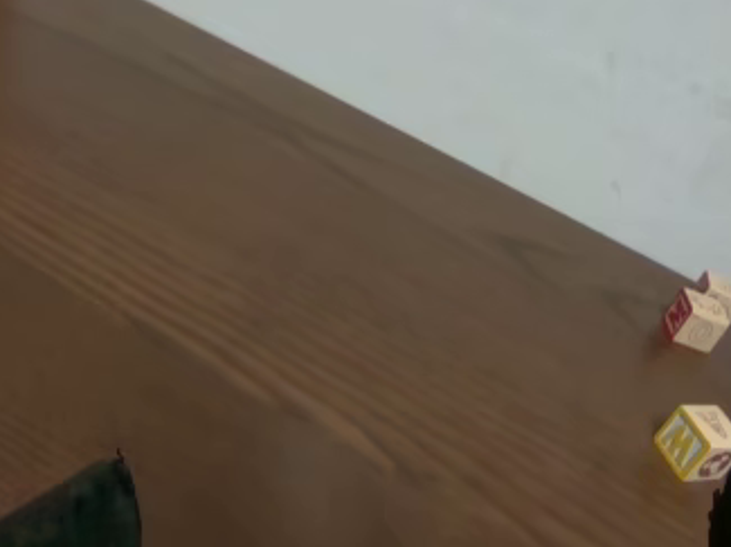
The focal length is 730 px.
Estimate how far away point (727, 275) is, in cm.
61.2
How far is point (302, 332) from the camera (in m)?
0.381
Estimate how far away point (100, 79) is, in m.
0.516
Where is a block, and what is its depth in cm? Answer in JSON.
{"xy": [700, 442], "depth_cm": 39.2}
